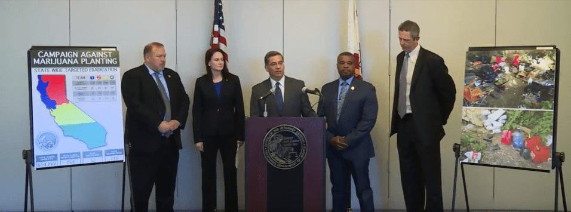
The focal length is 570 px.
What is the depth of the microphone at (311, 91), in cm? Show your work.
Edge pixels: (301, 88), (320, 92)
Actual size parallel to the image plane: about 14.2 cm
Size in the image = sqrt((320 - 301)^2 + (92 - 88)^2) = 19 px
Distance from the camera = focal length * actual size / size in the image = 570 * 14.2 / 19 = 426.0 cm
